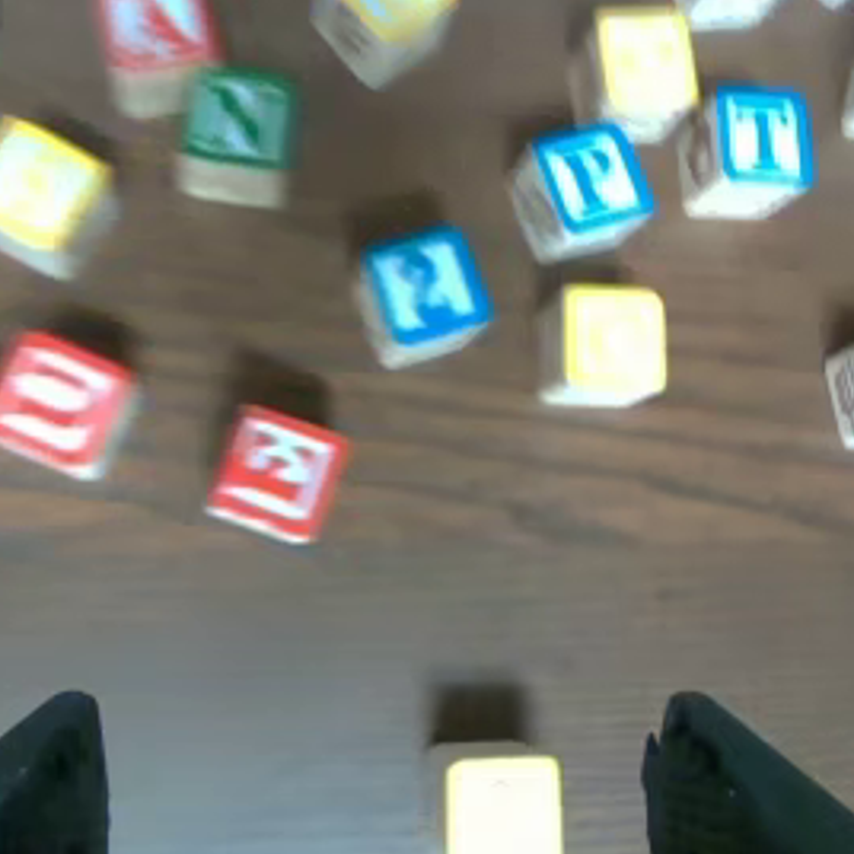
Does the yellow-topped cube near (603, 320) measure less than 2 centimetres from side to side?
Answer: Nope
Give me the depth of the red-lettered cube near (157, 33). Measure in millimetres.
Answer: 301 millimetres
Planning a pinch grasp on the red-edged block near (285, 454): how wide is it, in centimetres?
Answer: 3.1 centimetres
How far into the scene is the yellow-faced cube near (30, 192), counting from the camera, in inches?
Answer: 11.3 inches
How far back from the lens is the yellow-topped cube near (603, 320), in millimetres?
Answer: 303 millimetres
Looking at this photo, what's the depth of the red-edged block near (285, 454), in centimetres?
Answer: 28.3 centimetres
